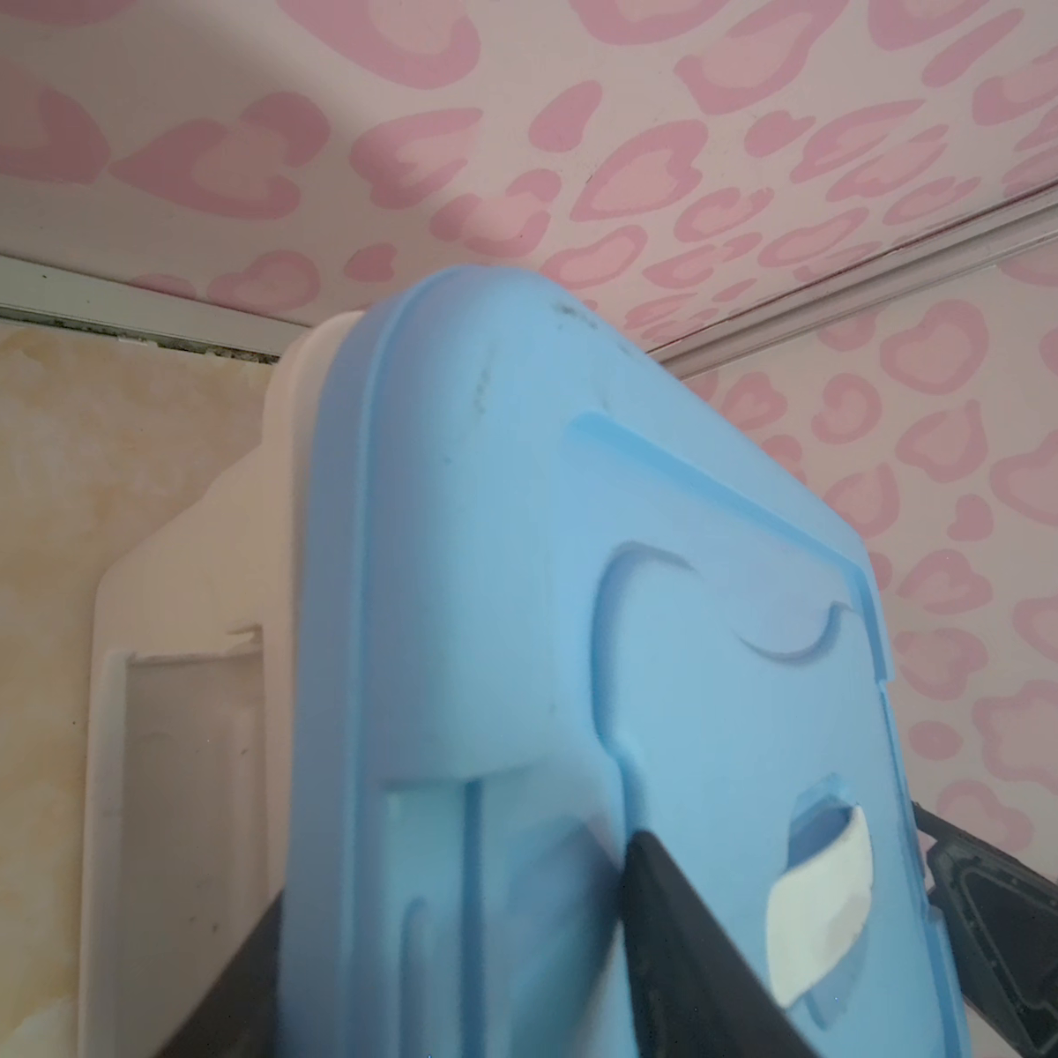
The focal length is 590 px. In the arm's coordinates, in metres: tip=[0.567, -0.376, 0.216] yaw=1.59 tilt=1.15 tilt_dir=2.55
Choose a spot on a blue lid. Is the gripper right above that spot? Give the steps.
Blue lid: pixel (594, 655)
Where the gripper would land: (475, 869)
Gap right in the image ≈ 0.008 m
Gap up in the image ≈ 0.031 m
Image right, in the arm's axes = (cos(yaw), sin(yaw)) = (cos(1.59), sin(1.59)) = (-0.019, 1.000)
Image up, in the arm's axes = (-sin(yaw), cos(yaw)) = (-1.000, -0.019)
Move = gap right × image right + gap up × image up = 0.008 × (-0.019, 1.000) + 0.031 × (-1.000, -0.019) = (-0.031, 0.007) m
Target = tip + move = (0.567, -0.376) + (-0.031, 0.007) = (0.536, -0.369) m
Distance to move = √((-0.031)² + 0.007²) = 0.032 m
Lined up (within 0.02 m)? 0.032 ≥ 0.02, so no
